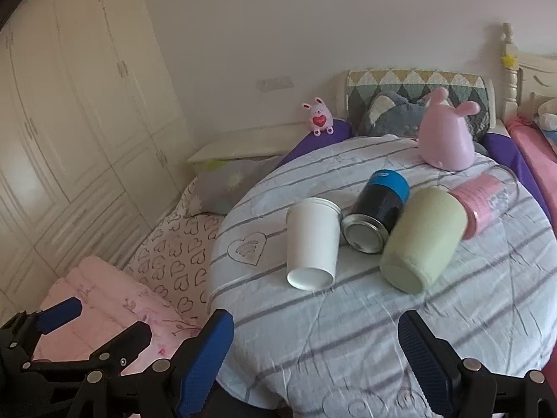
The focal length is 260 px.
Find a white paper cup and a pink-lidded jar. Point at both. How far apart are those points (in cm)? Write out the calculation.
White paper cup: at (313, 220), depth ≈ 29.0 cm
Pink-lidded jar: at (486, 195), depth ≈ 26.2 cm
Difference in the image plane ≈ 21.7 cm
Depth difference = 29.0 - 26.2 = 2.8 cm
Distance = √(difference in the image plane² + depth difference²) = √(21.7² + 2.8²) = 21.9 cm
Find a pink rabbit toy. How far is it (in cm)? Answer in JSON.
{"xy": [444, 139], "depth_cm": 38.0}
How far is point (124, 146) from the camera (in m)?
1.353
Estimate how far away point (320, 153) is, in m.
0.548
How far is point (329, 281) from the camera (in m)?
0.287
